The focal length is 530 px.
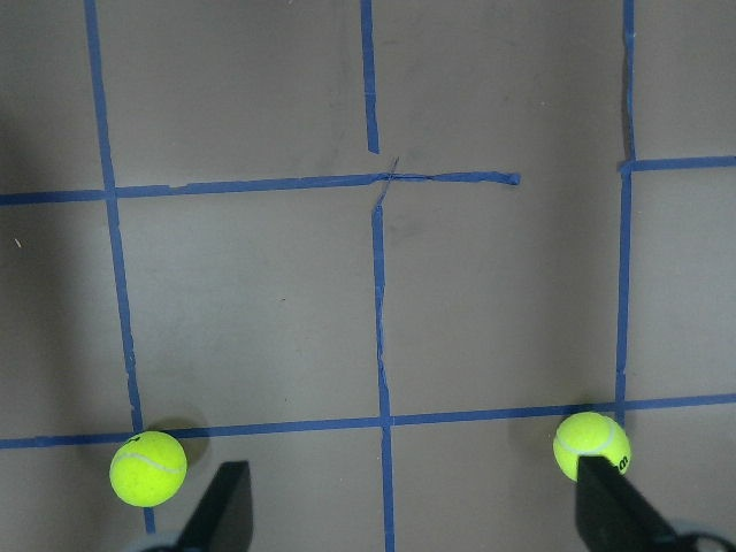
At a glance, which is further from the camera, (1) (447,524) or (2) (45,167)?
(1) (447,524)

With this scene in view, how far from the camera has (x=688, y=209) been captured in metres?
0.517

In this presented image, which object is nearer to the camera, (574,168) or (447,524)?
(574,168)

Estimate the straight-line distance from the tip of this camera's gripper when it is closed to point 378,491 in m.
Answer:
0.421

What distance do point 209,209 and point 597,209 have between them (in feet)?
1.210

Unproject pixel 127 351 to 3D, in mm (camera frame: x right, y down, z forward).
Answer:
(-235, 71, 517)

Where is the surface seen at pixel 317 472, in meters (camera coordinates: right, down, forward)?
(-0.052, 0.198, 0.543)

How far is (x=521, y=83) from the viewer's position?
0.493 meters

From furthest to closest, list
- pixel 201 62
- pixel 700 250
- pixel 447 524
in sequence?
1. pixel 447 524
2. pixel 700 250
3. pixel 201 62

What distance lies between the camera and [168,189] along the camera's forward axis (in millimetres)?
496

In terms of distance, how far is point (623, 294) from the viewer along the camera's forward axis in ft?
1.730

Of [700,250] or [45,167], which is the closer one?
[45,167]

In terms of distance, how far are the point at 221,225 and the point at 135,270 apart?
0.305ft

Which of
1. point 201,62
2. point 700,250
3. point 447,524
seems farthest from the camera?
point 447,524

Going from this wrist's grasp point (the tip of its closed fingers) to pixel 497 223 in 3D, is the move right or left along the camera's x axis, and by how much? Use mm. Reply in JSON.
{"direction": "right", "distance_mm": 110}

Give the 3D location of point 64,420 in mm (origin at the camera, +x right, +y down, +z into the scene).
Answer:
(-301, 141, 526)

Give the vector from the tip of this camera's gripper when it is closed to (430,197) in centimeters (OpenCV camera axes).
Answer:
(4.6, -13.4, 34.5)

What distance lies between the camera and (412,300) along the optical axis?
520 millimetres

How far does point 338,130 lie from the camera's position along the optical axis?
493 millimetres

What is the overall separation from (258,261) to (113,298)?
0.469 feet

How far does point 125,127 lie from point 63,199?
0.090 metres

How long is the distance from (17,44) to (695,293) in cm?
67.8

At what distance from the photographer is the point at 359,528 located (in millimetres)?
554

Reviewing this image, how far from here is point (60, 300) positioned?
19.99 inches

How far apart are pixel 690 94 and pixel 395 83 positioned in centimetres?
27.9

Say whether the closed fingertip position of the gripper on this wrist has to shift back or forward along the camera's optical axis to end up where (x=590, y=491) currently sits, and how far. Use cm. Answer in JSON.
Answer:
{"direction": "back", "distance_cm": 2.5}

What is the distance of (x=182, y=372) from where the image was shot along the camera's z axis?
522 millimetres
